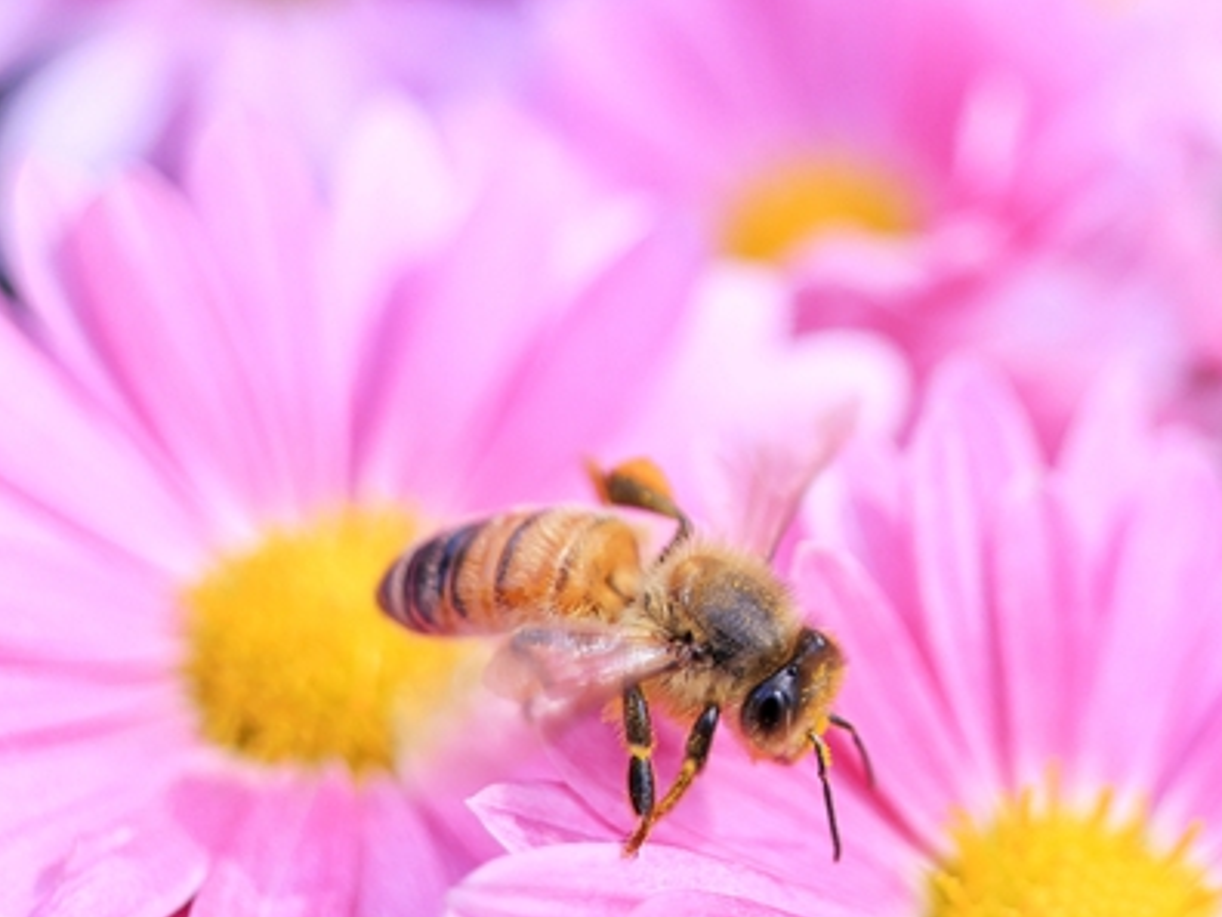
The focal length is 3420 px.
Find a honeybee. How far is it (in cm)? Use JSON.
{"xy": [634, 628], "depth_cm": 10.4}
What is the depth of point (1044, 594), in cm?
11.2
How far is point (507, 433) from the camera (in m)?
0.122
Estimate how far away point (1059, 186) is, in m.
0.137
